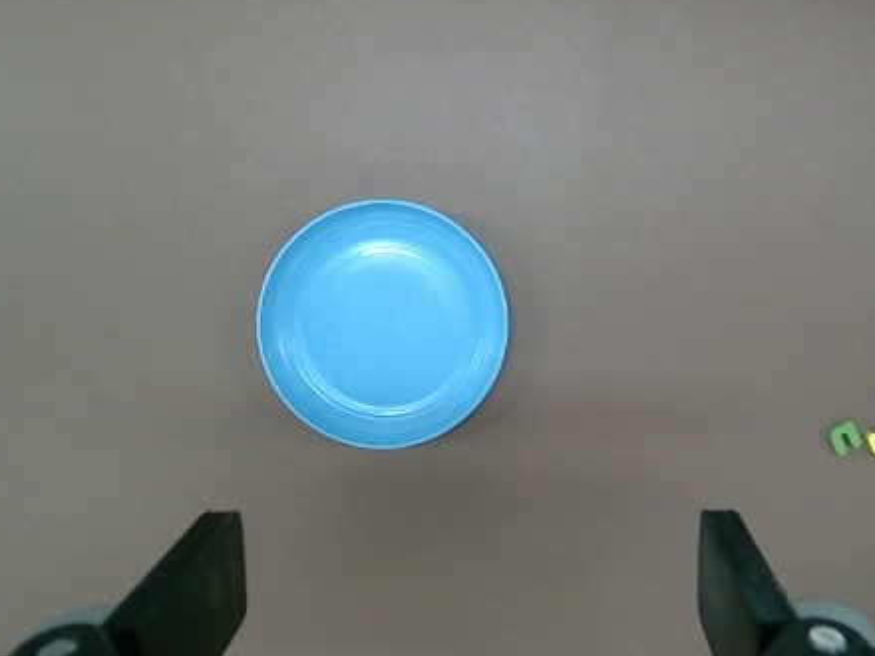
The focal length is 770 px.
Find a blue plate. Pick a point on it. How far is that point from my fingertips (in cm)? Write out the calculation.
Where the fingertips would meet: pixel (474, 526), depth ≈ 16.4 cm
Blue plate: pixel (382, 323), depth ≈ 62.7 cm
Forward = object depth − fingertip depth = 62.7 − 16.4 = 46.3 cm
Right of the fingertips ≈ -10.4 cm
Down from the fingertips ≈ 0.9 cm
Straight-line distance = √(forward² + right² + down²) = √(46.3² + (-10.4)² + 0.9²) = 47.5 cm
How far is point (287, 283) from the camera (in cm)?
61.5
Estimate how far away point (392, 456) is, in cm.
63.4
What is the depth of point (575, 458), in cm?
64.1
